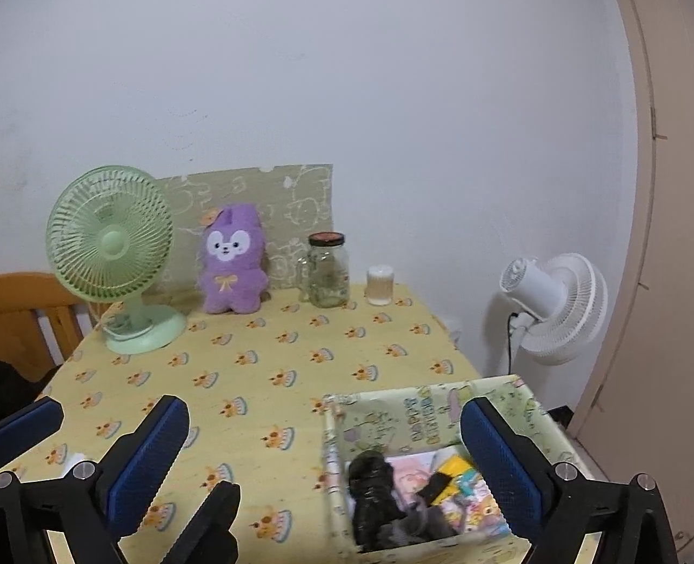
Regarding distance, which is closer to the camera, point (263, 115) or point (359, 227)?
point (263, 115)

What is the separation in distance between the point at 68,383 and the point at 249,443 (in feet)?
1.157

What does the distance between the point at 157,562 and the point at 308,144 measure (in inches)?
28.52

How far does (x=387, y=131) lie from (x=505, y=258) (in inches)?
17.99

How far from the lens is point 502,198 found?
773 millimetres

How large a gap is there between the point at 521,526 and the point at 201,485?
12.71 inches

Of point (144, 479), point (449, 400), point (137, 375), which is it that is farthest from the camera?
point (137, 375)

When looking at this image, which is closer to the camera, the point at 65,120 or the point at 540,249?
the point at 65,120

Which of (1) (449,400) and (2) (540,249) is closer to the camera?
(1) (449,400)

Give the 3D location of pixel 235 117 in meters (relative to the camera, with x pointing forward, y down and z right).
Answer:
(0.608, -0.348, -0.224)

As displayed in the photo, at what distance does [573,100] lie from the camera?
2.283ft

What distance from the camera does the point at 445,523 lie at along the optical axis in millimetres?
184

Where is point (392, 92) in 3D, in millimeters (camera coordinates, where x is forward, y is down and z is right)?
(643, -415, 105)

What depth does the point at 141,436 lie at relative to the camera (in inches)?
2.93

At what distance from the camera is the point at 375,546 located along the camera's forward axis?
19.0cm

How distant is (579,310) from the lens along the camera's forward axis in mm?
613

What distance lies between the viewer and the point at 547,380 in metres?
1.061

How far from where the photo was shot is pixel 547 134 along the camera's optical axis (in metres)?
0.726

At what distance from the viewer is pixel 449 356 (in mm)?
505

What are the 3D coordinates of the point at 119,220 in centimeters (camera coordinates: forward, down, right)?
(39.3, -9.5, -32.4)

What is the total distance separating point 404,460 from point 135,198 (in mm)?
489

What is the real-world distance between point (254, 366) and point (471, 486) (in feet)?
1.169

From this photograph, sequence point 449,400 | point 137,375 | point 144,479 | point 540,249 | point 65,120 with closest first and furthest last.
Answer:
point 144,479 < point 449,400 < point 137,375 < point 65,120 < point 540,249
